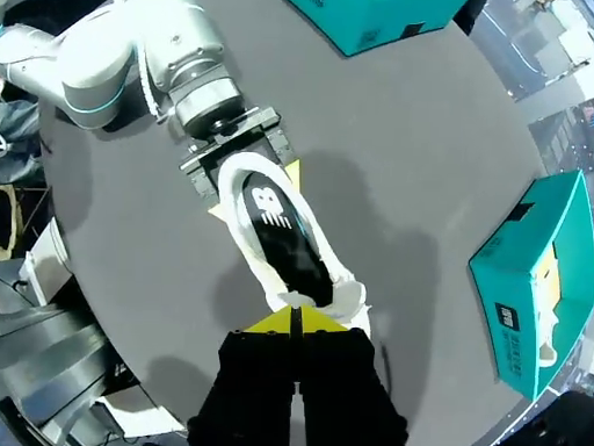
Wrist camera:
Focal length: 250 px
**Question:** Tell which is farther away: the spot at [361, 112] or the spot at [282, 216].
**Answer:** The spot at [361, 112].

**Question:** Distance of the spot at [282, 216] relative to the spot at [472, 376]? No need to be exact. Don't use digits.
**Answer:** Fifty-one centimetres.

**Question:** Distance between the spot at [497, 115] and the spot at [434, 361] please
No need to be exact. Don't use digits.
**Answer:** Forty-nine centimetres.

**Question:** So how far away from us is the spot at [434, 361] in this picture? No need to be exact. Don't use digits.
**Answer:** Thirty-four centimetres.

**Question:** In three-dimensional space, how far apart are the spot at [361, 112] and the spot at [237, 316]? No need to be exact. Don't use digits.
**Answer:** Thirty-five centimetres.

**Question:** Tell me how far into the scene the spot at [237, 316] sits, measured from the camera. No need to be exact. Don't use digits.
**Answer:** Thirty-three centimetres.

